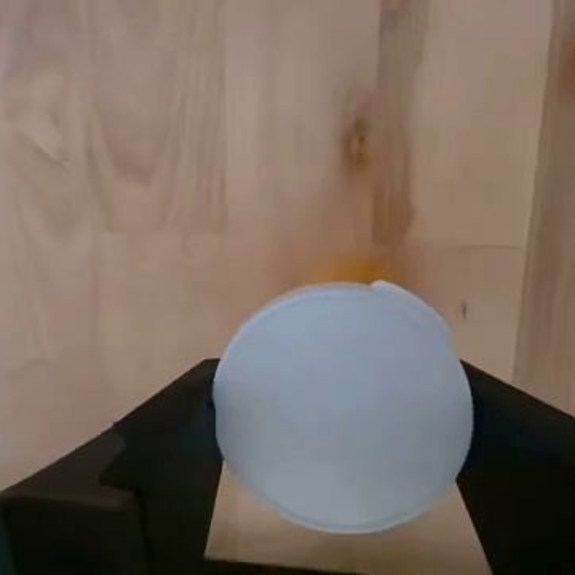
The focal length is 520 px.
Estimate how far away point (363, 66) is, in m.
0.154
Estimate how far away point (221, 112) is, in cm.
16.2
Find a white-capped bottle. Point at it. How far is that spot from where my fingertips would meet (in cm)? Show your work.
Where the fingertips would meet: at (331, 382), depth: about 11.0 cm
White-capped bottle: at (342, 404), depth: about 8.9 cm
Ahead = object depth - fingertip depth = 8.9 - 11.0 = -2.1 cm
Right of the fingertips: about 0.0 cm
Down from the fingertips: about 0.0 cm
Distance = sqrt(ahead^2 + right^2 + down^2) = sqrt((-2.1)^2 + 0.0^2 + 0.0^2) = 2.1 cm
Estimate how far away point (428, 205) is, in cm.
16.2
